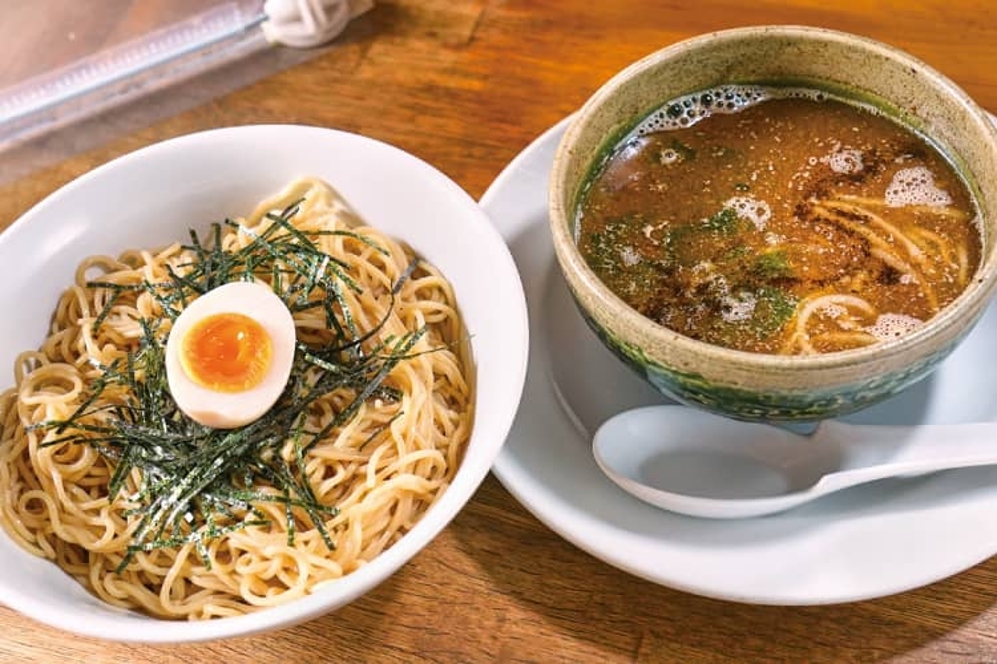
Straight-line distance, the dipping broth at <779, 222> to the soft boiled egg half at <230, 355>: 0.194m.
The spot at pixel <88, 490> sits 0.539m from the camera.
From where the picture was taken, the spot at pixel <896, 158> is about 0.538m away.
From the viewpoint of this photo, the soft boiled egg half at <230, 355> is 0.527m away.
The distance from the spot at pixel <12, 411> to the egg yolk at <226, 352> is 0.085m.
The estimated depth of the egg yolk at <226, 352> from the camera is 0.527m.
